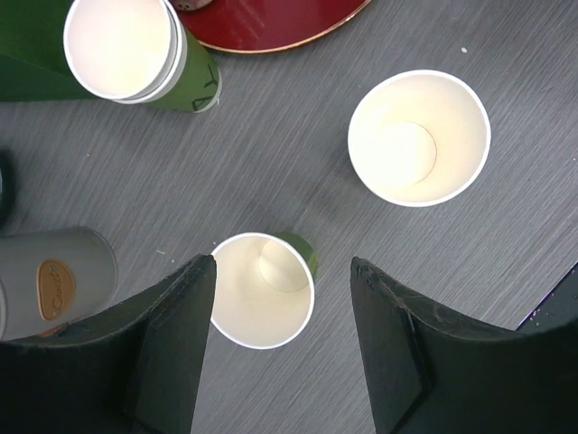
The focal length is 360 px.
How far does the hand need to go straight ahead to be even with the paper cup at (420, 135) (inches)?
roughly 7.2 inches
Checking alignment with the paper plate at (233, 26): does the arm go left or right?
left
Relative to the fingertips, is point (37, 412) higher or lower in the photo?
lower
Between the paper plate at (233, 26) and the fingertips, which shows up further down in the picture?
the fingertips
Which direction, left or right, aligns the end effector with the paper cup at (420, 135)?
right
